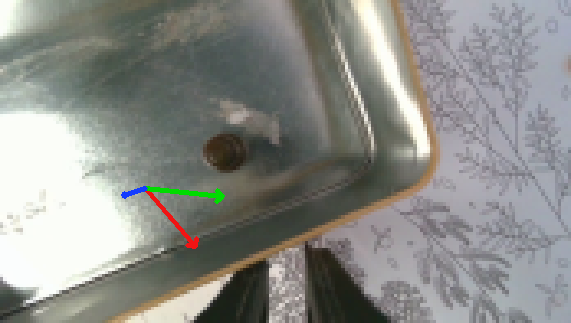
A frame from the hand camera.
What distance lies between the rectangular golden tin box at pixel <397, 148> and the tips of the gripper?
About 6.9 centimetres from the rectangular golden tin box at pixel <397, 148>.
